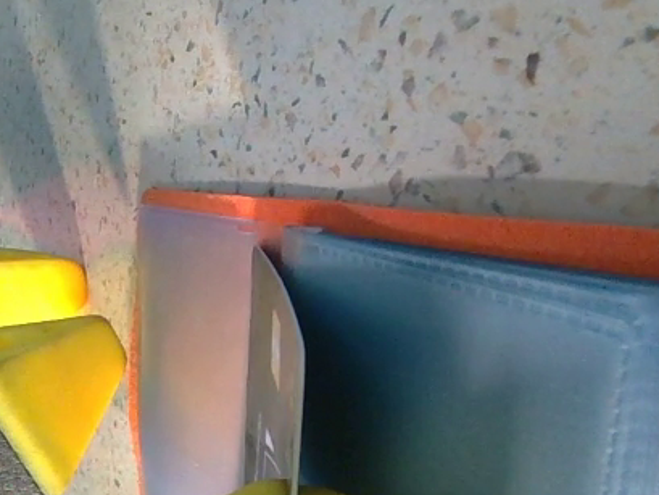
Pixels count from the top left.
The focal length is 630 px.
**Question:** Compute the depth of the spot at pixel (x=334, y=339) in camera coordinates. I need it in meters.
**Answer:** 0.104 meters.

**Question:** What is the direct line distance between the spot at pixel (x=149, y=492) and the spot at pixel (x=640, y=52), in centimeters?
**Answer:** Best guess: 15.8 centimeters.

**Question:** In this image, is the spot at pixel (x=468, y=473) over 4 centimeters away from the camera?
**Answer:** yep

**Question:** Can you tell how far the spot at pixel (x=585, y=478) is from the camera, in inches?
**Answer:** 2.8 inches from the camera.

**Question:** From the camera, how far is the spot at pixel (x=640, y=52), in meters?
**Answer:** The depth is 0.071 meters.

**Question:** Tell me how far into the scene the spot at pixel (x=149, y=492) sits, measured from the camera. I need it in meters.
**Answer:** Somewhere near 0.171 meters.

